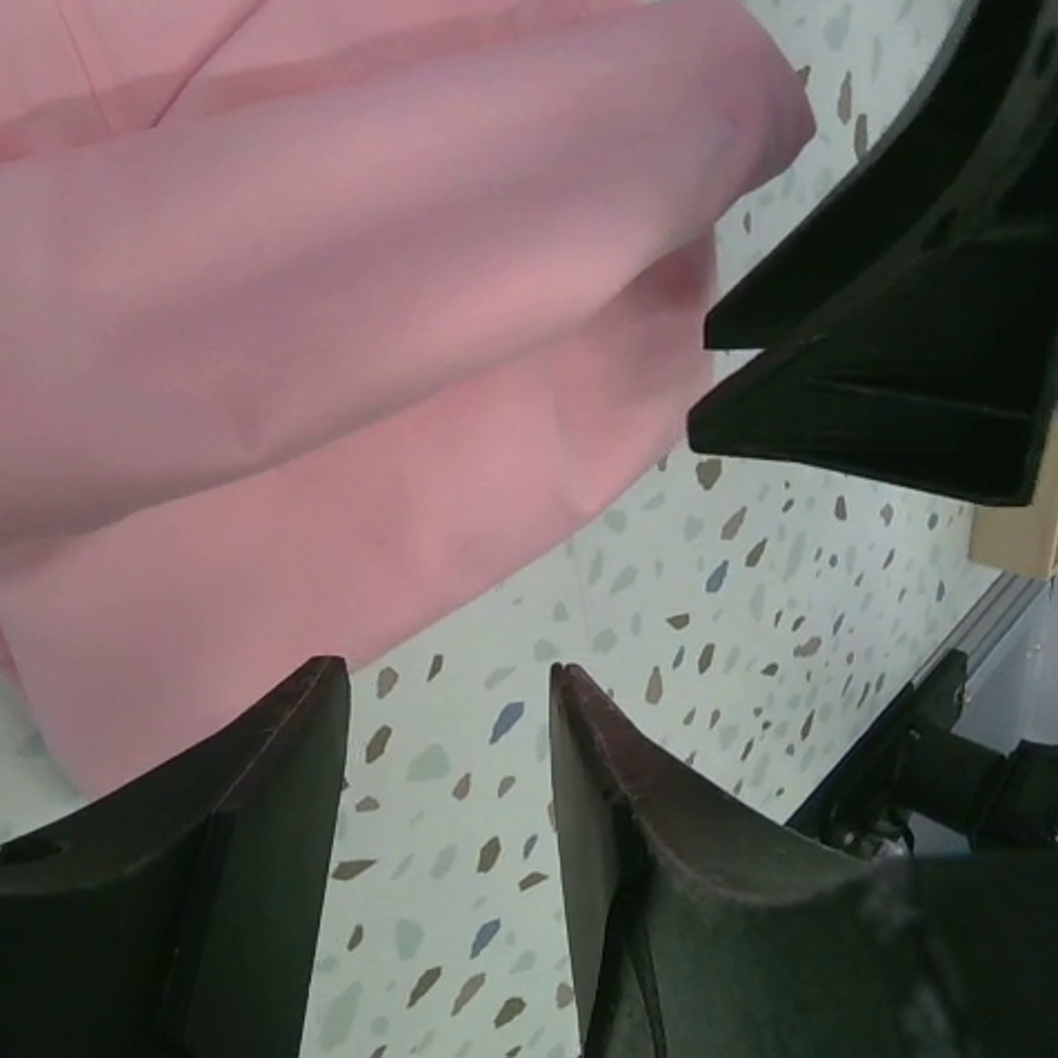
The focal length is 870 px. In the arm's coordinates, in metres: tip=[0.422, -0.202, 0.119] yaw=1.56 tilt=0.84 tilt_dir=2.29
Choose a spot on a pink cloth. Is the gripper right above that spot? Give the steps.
Pink cloth: at (230, 323)
Spot straight below the gripper: (208, 531)
Gap right in the image ≈ -0.011 m, ignoring height (the point only appears right of the landing spot because of the viewpoint)
Gap up in the image ≈ 0.055 m
Image right, in the arm's axes = (cos(yaw), sin(yaw)) = (cos(1.56), sin(1.56)) = (0.011, 1.000)
Image up, in the arm's axes = (-sin(yaw), cos(yaw)) = (-1.000, 0.011)
Move = gap right * image right + gap up * image up = -0.011 * (0.011, 1.000) + 0.055 * (-1.000, 0.011) = (-0.055, -0.010) m
New position = tip + move = (0.422, -0.202) + (-0.055, -0.010) = (0.367, -0.212) m
Length of the move = sqrt((-0.055)^2 + (-0.010)^2) = 0.056 m
Lined up (within 0.02 m)? 0.056 >= 0.02, so no
